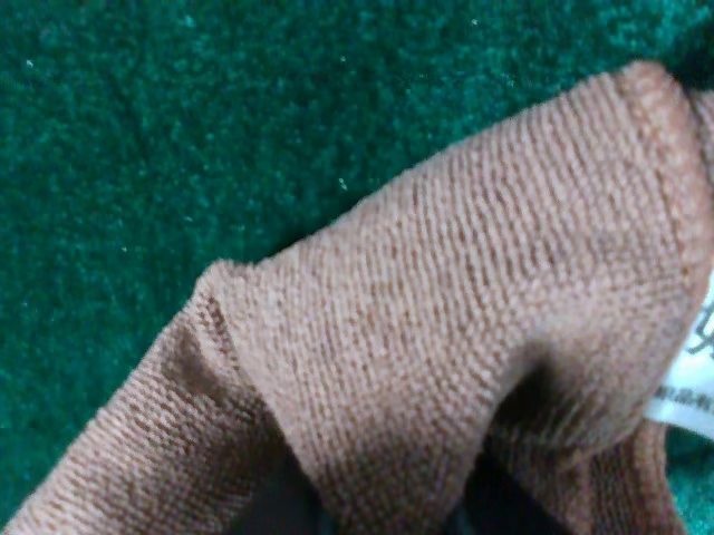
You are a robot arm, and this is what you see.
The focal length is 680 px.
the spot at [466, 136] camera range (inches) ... 5
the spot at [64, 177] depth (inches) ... 5
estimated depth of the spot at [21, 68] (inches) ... 5
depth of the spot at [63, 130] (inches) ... 5
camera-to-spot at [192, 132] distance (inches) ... 5
